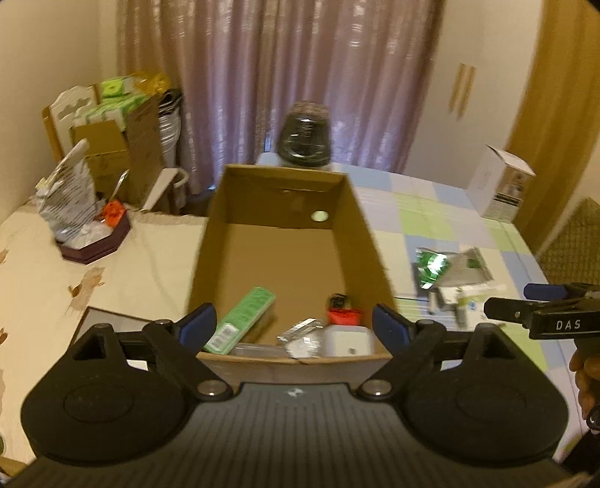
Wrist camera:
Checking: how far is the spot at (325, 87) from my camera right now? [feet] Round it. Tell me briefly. Depth: 5 feet.
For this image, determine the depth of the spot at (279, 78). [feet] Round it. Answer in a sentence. I'd estimate 4 feet.
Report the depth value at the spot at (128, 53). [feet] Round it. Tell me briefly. 4 feet from the camera.
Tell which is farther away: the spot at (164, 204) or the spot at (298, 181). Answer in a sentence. I'd go with the spot at (164, 204).
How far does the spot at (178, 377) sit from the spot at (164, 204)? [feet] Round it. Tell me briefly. 5 feet or so.
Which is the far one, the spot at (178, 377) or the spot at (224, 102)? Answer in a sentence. I think the spot at (224, 102).
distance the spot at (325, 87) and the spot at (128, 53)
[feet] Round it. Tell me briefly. 4 feet
